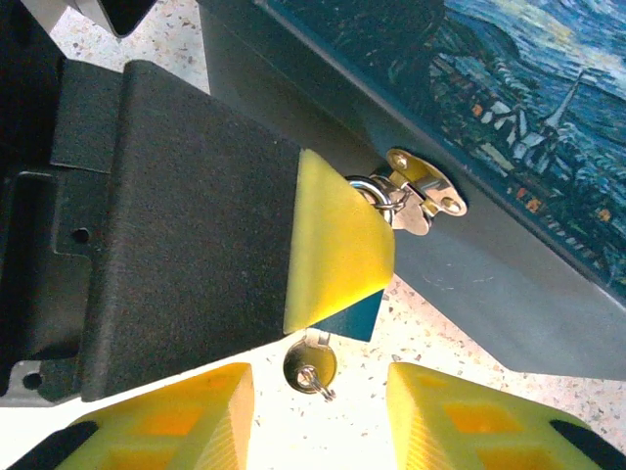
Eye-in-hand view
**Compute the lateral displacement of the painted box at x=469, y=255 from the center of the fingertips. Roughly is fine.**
Right by 4 cm

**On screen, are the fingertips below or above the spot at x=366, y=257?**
Below

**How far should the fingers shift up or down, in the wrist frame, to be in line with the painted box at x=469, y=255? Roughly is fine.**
Up by 2 cm

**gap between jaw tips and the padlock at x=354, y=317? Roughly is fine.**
About 2 cm

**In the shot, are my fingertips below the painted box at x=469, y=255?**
Yes

